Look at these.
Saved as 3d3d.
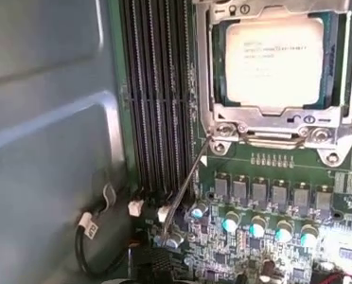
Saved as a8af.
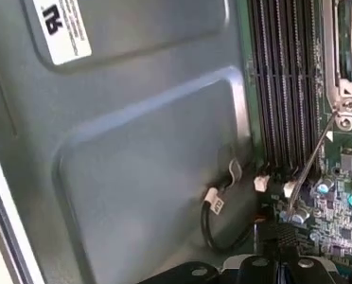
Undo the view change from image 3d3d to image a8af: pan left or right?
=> Right.
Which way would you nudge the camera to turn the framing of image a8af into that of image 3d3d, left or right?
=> Right.
